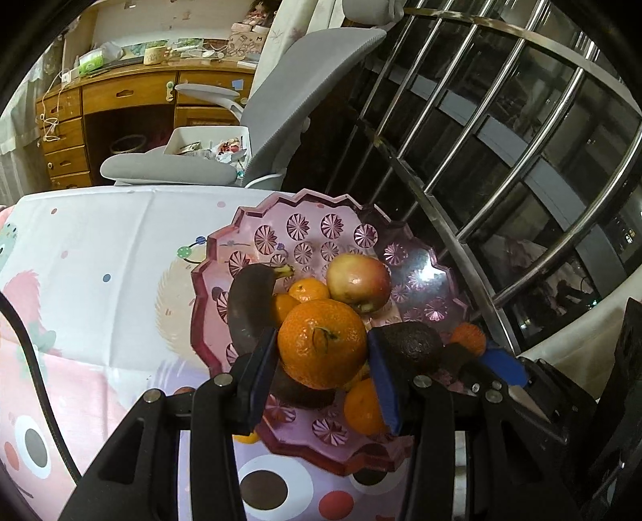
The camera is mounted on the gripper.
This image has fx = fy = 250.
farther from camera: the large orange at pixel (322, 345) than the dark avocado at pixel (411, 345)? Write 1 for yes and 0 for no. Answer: 0
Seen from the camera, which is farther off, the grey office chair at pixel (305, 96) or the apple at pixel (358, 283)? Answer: The grey office chair
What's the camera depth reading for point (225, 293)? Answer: 7.2 in
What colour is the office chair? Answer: Grey
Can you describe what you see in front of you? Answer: My black gripper is at an orange in a pink scalloped bowl of mixed fruit on a table with a cartoon-print cloth, with a grey office chair and a wooden desk behind it.
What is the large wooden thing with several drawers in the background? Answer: It is a wooden desk.
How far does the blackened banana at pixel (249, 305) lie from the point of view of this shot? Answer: 6.7 in
